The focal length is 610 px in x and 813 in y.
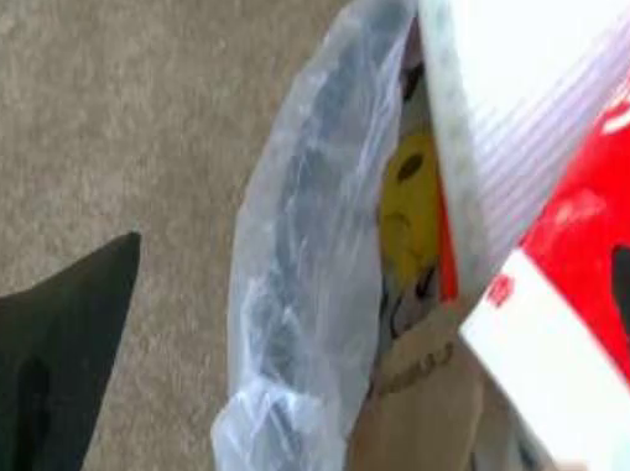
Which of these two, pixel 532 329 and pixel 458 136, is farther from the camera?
pixel 458 136

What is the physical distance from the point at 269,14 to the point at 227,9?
0.035 m

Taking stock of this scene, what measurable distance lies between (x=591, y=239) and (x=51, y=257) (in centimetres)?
37.4

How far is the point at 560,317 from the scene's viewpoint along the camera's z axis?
141 millimetres

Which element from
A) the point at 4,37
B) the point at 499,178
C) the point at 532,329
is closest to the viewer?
the point at 532,329

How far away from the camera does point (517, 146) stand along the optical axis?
0.178m

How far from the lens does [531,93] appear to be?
176 mm

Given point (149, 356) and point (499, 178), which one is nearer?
point (499, 178)

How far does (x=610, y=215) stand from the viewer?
0.143m

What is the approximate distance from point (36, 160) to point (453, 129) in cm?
35.9

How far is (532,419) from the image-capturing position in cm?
13.9

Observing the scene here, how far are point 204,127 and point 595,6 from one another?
13.42 inches

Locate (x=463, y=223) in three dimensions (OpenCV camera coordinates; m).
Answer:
(0.045, -0.003, 0.181)

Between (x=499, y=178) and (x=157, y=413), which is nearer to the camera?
(x=499, y=178)

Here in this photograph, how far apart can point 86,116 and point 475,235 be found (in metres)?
0.361

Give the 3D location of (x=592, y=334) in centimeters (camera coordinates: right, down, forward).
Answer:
(6.5, 1.7, 13.9)

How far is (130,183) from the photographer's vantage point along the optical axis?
448 mm

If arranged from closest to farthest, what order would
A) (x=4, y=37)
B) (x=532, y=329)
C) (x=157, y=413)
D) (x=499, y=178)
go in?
1. (x=532, y=329)
2. (x=499, y=178)
3. (x=157, y=413)
4. (x=4, y=37)

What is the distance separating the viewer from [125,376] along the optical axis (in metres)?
0.403

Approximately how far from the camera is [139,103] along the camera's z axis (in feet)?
1.540

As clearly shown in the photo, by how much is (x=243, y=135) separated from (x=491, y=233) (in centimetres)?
31.6

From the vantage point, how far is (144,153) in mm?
456

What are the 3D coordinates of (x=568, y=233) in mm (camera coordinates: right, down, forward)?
(61, 0, 144)
